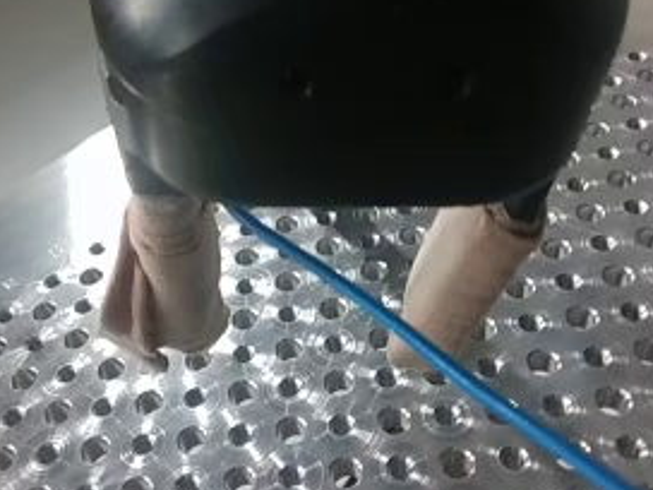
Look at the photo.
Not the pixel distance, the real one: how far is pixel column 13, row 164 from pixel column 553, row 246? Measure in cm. ~154.0 cm
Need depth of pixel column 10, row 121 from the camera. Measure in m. ~1.691 m
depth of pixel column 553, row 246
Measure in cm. ~23.8 cm
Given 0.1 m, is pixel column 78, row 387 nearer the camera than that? no
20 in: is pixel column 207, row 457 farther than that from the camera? no
